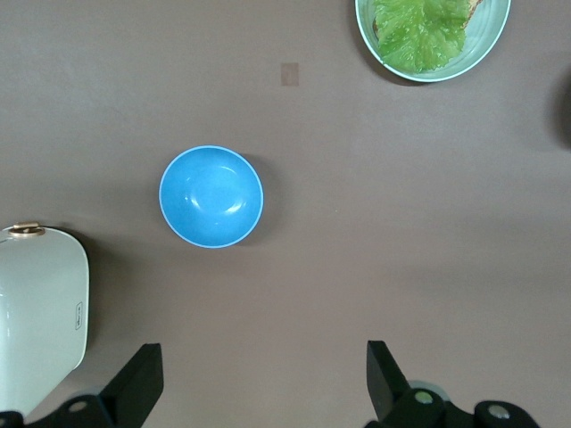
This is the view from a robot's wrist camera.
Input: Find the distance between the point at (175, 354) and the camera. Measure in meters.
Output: 0.557 m
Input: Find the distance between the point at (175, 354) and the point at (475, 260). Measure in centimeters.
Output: 49.7 cm
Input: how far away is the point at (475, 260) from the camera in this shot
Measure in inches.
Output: 20.9 in
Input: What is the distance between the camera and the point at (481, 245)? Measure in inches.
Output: 20.7 in
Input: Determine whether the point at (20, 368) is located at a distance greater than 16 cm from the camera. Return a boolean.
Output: True
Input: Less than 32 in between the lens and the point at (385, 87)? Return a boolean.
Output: True
